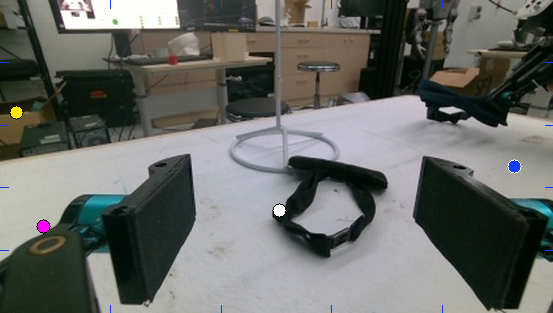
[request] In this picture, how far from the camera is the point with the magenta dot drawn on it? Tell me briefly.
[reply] 0.7 ft or so.
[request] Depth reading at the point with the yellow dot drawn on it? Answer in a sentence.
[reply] Its depth is about 6.2 ft.
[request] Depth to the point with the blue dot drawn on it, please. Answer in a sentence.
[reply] I'd say 1.1 ft.
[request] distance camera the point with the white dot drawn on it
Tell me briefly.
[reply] Around 0.7 ft.
